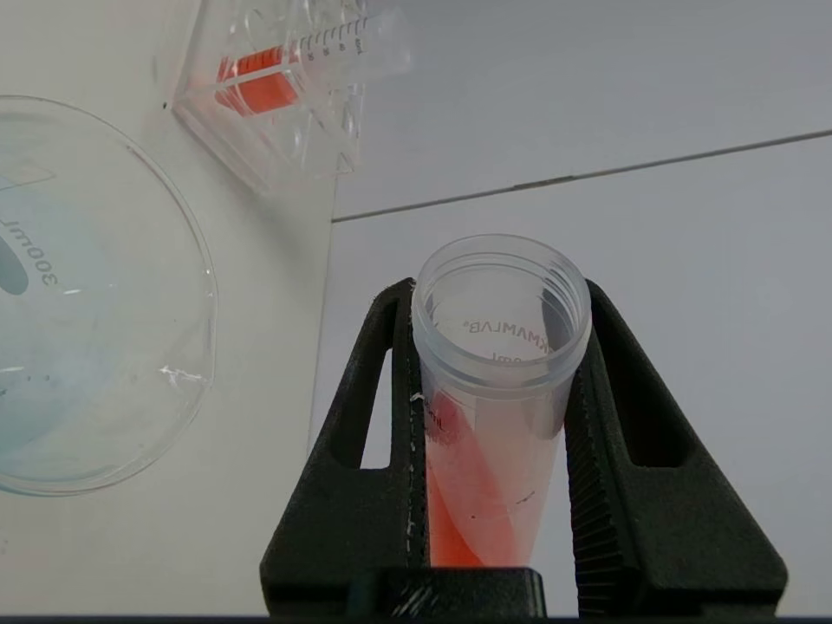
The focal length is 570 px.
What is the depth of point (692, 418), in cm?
32.3
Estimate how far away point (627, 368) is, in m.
0.10
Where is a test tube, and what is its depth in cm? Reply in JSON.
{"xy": [354, 53], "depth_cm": 28.4}
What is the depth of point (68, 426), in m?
0.21
